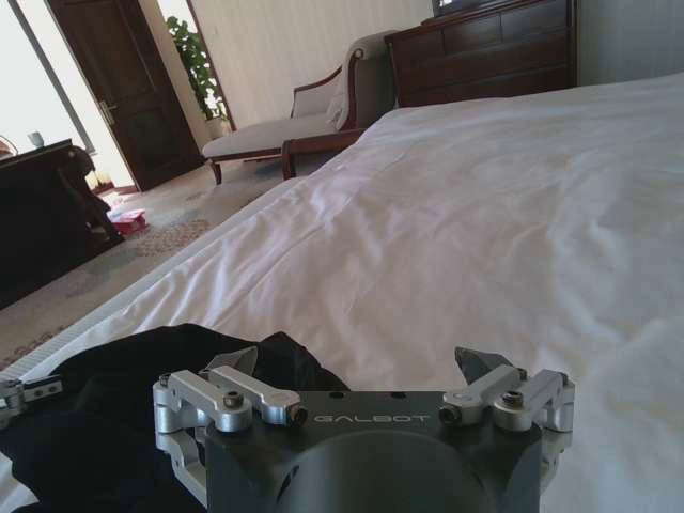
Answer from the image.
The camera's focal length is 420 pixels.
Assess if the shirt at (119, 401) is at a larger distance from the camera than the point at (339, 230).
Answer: Nope
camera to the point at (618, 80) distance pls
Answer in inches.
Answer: ~107.0 in
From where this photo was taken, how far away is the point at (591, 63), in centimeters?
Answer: ~274.9 cm
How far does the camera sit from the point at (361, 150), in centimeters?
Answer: ~124.9 cm
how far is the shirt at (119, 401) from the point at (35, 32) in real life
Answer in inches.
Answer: ~199.1 in
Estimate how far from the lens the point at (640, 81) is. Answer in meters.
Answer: ~1.153 m
